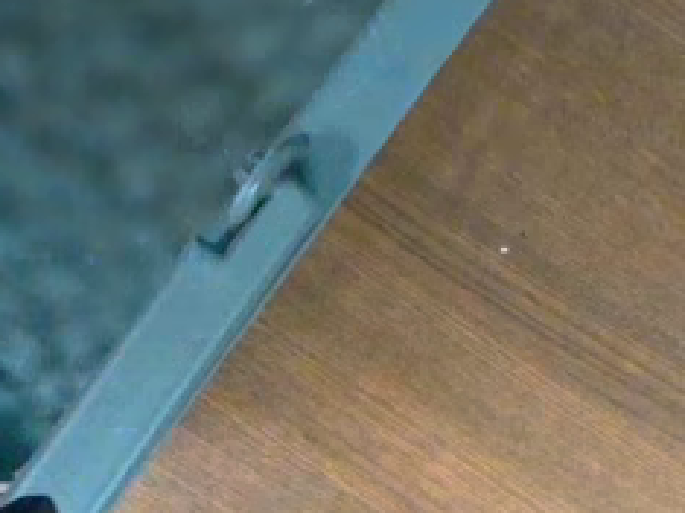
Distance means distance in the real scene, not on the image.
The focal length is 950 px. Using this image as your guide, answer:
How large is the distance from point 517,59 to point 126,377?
0.338 meters

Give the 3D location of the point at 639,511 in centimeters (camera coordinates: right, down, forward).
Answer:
(14.2, 12.3, 44.0)

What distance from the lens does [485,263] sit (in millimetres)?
457

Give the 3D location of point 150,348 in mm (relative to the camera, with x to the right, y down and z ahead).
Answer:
(-32, 16, 179)

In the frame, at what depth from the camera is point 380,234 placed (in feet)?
1.513

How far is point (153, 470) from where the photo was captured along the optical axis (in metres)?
0.452

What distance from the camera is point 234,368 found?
456mm

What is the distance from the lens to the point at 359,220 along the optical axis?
0.462 metres

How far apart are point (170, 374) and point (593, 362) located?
312 mm

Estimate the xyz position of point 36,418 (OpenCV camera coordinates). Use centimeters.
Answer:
(-12.3, 6.6, 43.1)

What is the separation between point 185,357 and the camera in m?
0.178

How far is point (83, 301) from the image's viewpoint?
43.7cm

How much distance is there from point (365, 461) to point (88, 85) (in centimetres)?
20.9

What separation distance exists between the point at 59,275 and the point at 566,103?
24.6 cm

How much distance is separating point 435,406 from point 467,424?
0.017 meters

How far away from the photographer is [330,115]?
0.612 feet

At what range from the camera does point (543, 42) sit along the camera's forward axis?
1.541ft

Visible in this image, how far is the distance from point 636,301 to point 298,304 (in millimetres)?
163
